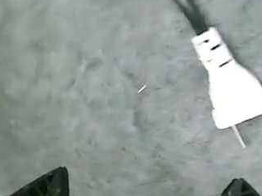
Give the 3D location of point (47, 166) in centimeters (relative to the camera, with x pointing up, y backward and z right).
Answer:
(-3.8, -19.9, -4.7)

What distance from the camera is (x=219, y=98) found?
0.504ft

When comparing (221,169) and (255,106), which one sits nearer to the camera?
(255,106)

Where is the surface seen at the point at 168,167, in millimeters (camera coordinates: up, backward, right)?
(-35, -183, 19)

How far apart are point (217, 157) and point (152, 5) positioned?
0.250 feet

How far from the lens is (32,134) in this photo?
0.634ft

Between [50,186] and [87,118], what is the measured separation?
0.241 feet

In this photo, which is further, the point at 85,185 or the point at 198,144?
the point at 85,185

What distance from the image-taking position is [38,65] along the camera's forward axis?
177mm

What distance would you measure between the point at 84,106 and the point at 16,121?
4.1 centimetres

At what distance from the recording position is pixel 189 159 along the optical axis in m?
0.179

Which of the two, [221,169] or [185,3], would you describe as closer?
[185,3]

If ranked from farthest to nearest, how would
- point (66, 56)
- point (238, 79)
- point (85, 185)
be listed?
point (85, 185) → point (66, 56) → point (238, 79)

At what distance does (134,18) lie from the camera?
15.9cm

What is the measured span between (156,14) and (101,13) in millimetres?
24

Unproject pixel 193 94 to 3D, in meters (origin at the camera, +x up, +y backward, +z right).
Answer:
(0.001, -0.166, 0.027)

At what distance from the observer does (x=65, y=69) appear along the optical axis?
175 millimetres

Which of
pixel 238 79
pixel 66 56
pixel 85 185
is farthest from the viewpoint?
pixel 85 185

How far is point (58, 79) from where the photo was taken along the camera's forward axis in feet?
0.583

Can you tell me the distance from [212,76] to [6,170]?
0.129 metres

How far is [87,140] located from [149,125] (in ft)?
0.113

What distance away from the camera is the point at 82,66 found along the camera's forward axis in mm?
173

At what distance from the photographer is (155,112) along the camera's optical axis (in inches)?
6.82
